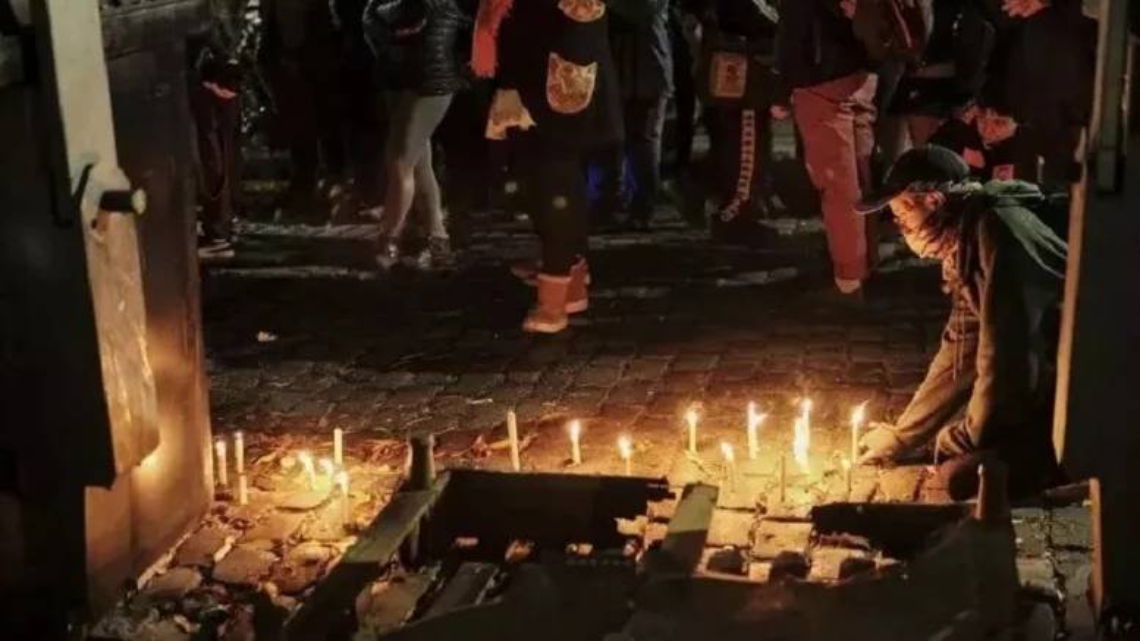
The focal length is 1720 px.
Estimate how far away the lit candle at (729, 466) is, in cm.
656.6
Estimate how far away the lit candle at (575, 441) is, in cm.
680.1
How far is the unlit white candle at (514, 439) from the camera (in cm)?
672.3
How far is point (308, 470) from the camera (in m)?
6.69
